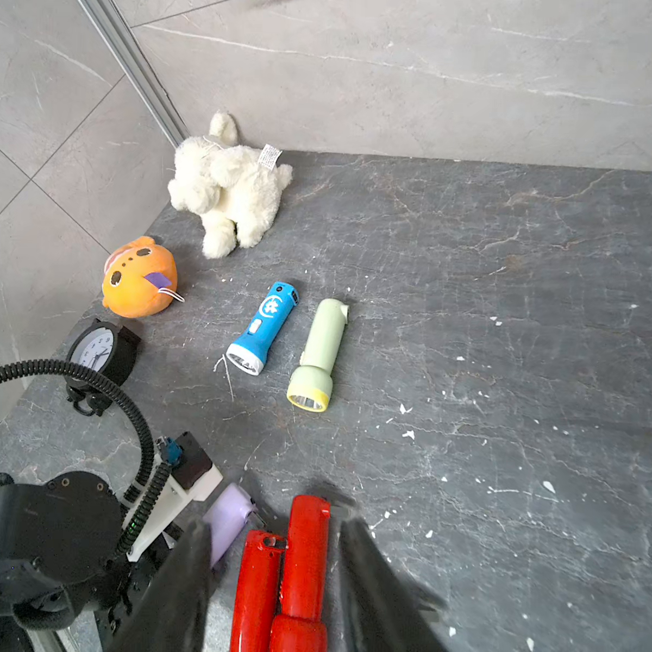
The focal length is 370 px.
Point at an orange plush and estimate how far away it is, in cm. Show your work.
Location: (140, 281)
Endpoints: (102, 286), (176, 269)
Span in the image = √((176 − 102)² + (286 − 269)²) = 76 px
Actual span ≈ 10.8 cm
Depth = focal length × actual span / span in the image = 370 × 10.8 / 76 = 52.6 cm
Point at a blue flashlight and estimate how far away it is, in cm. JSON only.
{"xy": [249, 351], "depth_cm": 42.9}
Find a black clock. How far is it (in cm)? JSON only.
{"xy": [104, 349], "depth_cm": 55.4}
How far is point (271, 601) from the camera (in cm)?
30.7
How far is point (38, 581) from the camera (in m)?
0.187
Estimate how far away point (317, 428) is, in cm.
39.5
